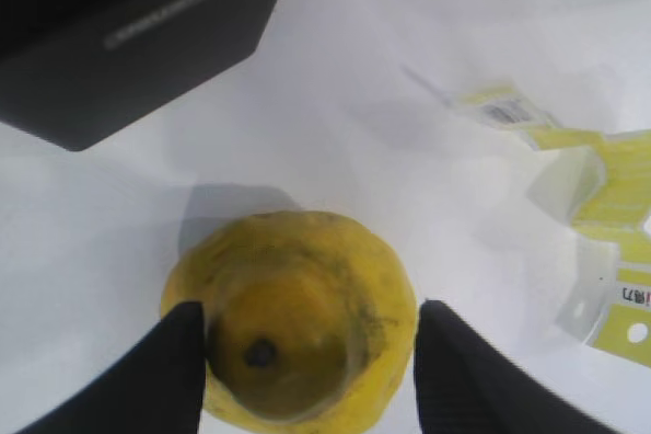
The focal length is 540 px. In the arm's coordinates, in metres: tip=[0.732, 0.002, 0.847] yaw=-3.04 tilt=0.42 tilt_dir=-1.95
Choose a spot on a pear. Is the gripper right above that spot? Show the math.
Pear: pixel (300, 368)
Spot straight below the gripper: (311, 339)
Error right in the image ≈ -0.006 m
Error up in the image ≈ -0.001 m
Image right, in the arm's axes = (cos(yaw), sin(yaw)) = (cos(-3.04), sin(-3.04)) = (-0.995, -0.101)
Image up, in the arm's axes = (-sin(yaw), cos(yaw)) = (0.101, -0.995)
Move = error right × image right + error up × image up = -0.006 × (-0.995, -0.101) + (-0.001) × (0.101, -0.995) = (0.006, 0.002) m
New position = tip + move = (0.732, 0.002) + (0.006, 0.002) = (0.738, 0.004) m
Distance to move = √(0.006² + 0.002²) = 0.006 m
Lined up (within 0.02 m)? 0.006 < 0.02, so yes
